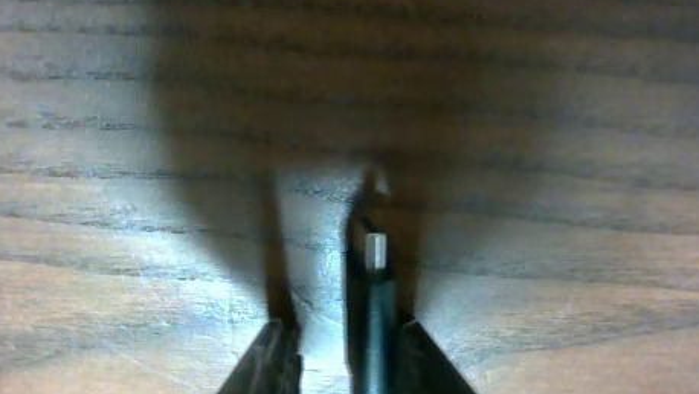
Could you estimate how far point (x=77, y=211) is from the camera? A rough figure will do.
0.08 m
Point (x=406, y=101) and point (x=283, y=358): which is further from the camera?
point (x=283, y=358)
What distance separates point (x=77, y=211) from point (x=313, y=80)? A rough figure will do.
0.05 m
